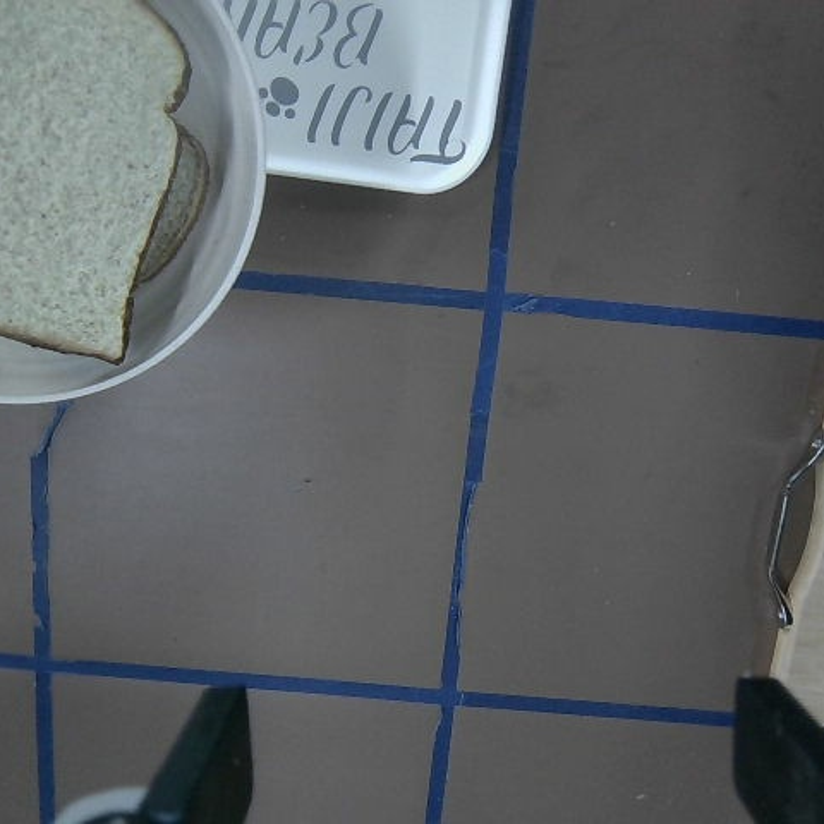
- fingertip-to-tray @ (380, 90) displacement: 4 centimeters left, 19 centimeters up, 26 centimeters forward
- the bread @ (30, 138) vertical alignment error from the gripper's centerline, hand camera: 13 centimeters up
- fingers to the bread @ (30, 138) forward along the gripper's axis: 11 centimeters
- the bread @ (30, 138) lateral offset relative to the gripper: 14 centimeters left
